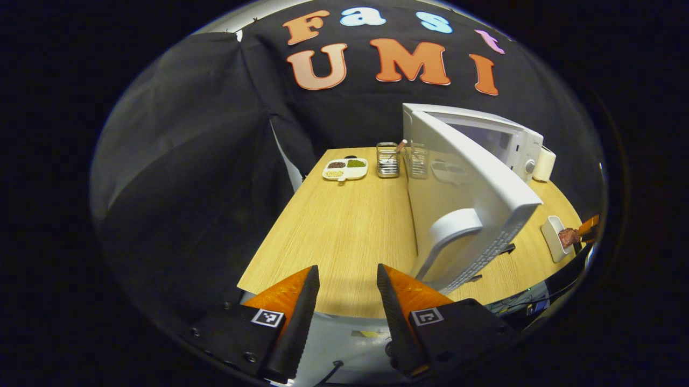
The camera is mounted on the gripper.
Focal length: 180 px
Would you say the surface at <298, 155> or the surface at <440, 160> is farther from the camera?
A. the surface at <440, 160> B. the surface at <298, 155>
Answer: B. the surface at <298, 155>
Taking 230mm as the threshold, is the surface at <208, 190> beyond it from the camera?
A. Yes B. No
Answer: A. Yes
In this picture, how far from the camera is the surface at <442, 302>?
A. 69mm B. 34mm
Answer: A. 69mm
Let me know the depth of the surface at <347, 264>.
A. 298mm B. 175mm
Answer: A. 298mm
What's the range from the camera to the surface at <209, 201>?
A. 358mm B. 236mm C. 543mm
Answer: C. 543mm
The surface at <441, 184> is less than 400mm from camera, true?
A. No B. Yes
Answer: B. Yes
